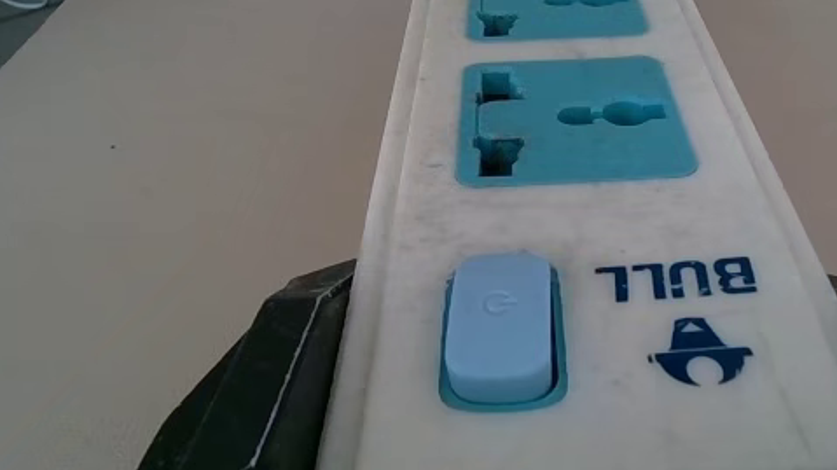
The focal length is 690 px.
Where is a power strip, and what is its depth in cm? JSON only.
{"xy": [574, 168], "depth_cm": 9.3}
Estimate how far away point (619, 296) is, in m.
0.076
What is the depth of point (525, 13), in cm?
12.8
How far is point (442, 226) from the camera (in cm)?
8.5
